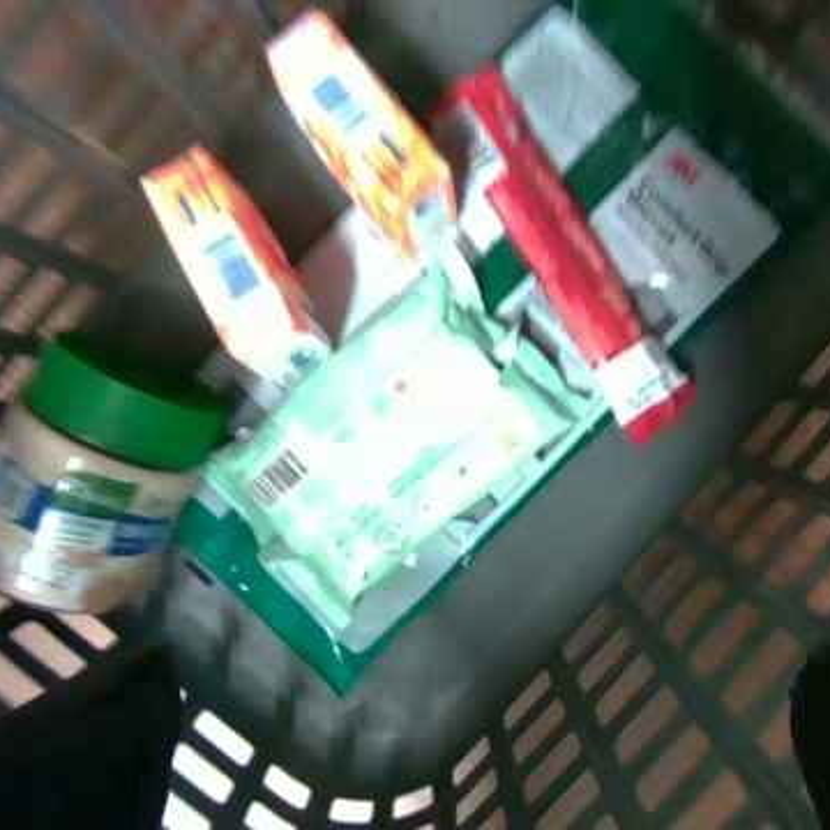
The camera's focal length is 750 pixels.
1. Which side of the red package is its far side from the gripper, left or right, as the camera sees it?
Right.
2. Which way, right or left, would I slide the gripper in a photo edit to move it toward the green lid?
Left.
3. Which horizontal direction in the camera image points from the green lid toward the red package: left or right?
Right.
